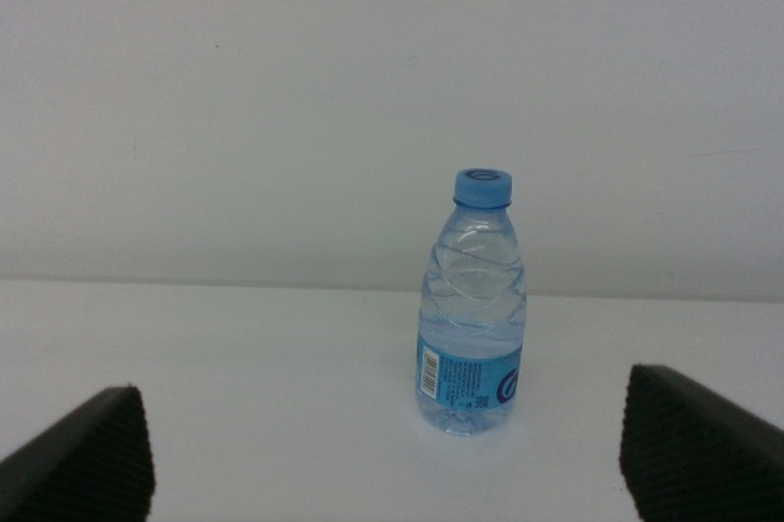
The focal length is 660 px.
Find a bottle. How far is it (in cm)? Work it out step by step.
Pixel: (477, 310)
Edge pixels: (422, 298), (526, 305)
Apparent size = sqrt((526 - 422)**2 + (305 - 298)**2) = 104 px
Actual size ~ 6.0 cm
Depth = focal length * actual size / apparent size = 660 * 6.0 / 104 = 38.1 cm
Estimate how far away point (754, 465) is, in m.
0.082
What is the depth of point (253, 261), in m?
0.665
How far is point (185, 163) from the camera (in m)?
0.625
